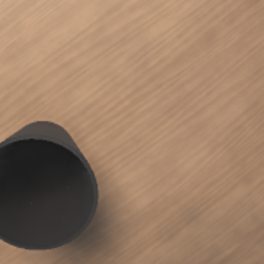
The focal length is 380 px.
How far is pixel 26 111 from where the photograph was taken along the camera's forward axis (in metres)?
0.349

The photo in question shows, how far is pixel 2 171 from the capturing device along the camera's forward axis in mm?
313

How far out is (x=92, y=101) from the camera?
1.171 feet

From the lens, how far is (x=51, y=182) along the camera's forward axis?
1.175 ft

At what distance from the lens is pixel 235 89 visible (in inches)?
14.92

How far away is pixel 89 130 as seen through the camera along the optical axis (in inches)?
14.29

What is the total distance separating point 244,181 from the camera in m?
0.405

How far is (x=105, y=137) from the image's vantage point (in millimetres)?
367
